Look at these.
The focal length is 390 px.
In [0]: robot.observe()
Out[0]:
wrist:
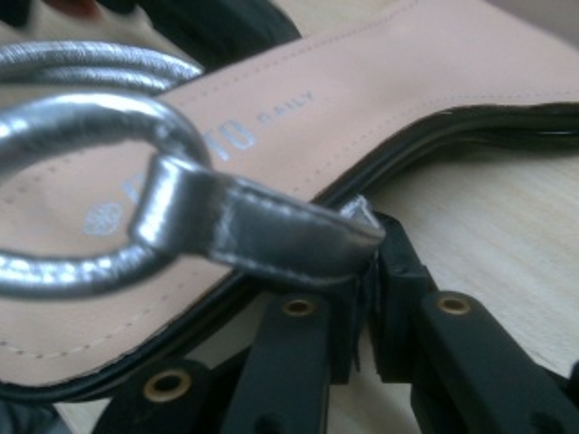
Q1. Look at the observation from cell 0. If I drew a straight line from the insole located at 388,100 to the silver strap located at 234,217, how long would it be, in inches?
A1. approx. 2.5 inches

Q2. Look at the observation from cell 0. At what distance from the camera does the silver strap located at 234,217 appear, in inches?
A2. approx. 2.2 inches

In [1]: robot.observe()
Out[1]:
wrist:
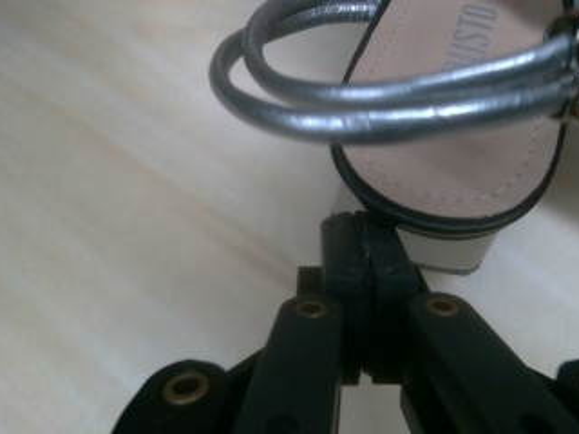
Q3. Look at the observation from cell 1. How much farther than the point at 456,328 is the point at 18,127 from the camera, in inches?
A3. approx. 5.5 inches

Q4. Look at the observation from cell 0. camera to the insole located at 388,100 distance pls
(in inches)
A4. approx. 4.0 inches

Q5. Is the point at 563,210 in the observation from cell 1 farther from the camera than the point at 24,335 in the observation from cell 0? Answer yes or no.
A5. yes

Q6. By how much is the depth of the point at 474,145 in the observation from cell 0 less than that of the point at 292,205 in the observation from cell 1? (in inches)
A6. 1.6 inches

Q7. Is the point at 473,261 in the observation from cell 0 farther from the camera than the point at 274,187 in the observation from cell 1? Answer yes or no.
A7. no

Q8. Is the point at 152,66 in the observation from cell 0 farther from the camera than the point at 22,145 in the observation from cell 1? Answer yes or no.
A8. no

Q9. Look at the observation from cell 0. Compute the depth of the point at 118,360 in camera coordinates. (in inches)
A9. approx. 3.1 inches

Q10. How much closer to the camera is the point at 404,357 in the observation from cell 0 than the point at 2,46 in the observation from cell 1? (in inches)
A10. 5.6 inches

